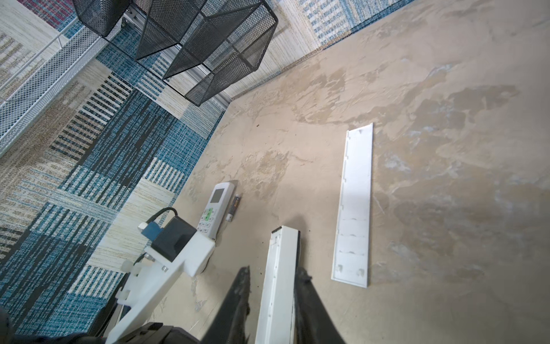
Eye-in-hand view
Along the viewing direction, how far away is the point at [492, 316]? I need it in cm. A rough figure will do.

Somewhere near 10 centimeters.

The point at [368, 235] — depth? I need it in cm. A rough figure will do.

About 16 centimeters.

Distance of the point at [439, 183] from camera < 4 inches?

no

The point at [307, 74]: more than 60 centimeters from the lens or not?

no

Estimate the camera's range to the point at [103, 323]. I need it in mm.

I'd say 380 millimeters.

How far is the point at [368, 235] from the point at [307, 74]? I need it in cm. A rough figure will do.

Approximately 31 centimeters.

